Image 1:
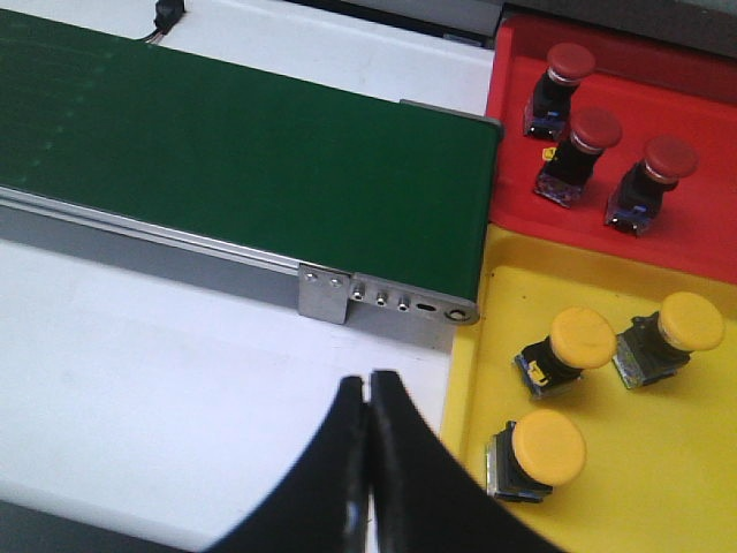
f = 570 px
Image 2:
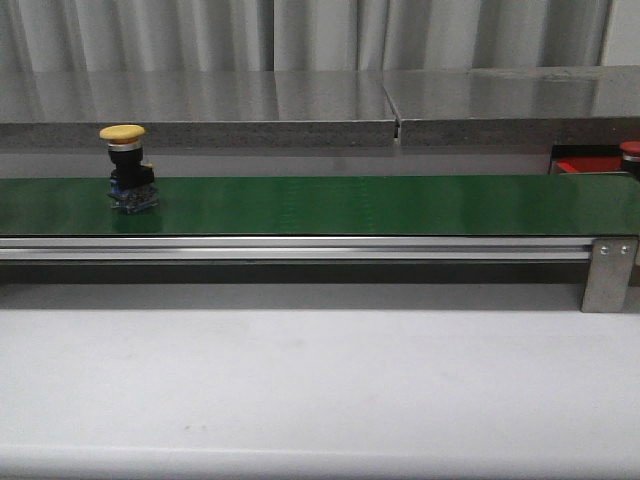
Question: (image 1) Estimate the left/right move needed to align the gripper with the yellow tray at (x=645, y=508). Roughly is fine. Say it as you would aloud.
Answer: right one hundred sixty-eight millimetres

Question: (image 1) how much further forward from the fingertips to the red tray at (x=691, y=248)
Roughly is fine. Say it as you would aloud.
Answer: three hundred thirty-seven millimetres

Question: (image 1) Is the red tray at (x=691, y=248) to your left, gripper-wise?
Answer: no

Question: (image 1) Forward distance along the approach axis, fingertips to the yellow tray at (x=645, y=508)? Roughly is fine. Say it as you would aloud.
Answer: one hundred eighty millimetres

